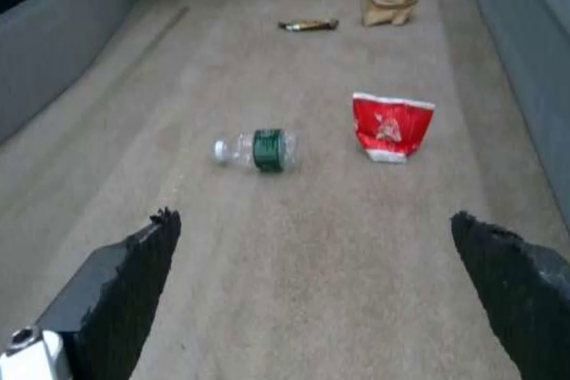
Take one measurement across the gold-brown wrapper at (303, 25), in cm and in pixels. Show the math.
Physical span ~ 20.3 cm
Opposite edges: (278, 26), (338, 24)
Span in the image = sqrt((338 - 278)**2 + (26 - 24)**2) = 60 px
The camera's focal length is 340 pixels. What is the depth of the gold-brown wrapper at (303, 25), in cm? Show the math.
Depth = focal length * physical span / span in the image = 340 * 20.3 / 60 = 115.0 cm
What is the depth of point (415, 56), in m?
0.957
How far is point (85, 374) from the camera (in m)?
0.067
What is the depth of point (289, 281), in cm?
53.6
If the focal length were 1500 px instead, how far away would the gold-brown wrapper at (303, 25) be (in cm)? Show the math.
Depth = focal length * physical span / span in the image = 1500 * 20.3 / 60 = 507.5 cm
